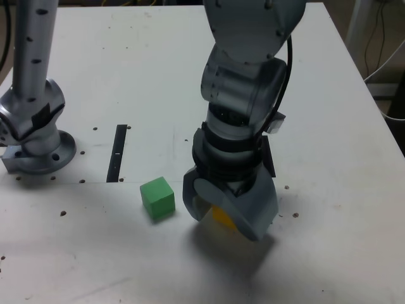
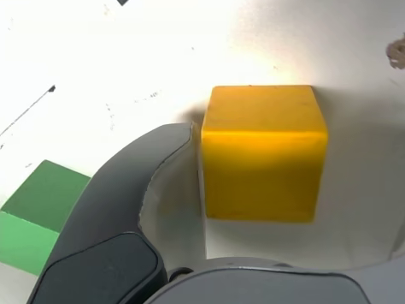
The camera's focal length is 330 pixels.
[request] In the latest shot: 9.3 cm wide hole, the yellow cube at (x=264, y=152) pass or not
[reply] Yes.
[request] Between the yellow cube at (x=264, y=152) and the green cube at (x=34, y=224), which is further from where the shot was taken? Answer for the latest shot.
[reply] The green cube.
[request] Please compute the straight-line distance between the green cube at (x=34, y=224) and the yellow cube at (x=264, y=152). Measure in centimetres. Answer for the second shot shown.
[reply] 10.6 cm.
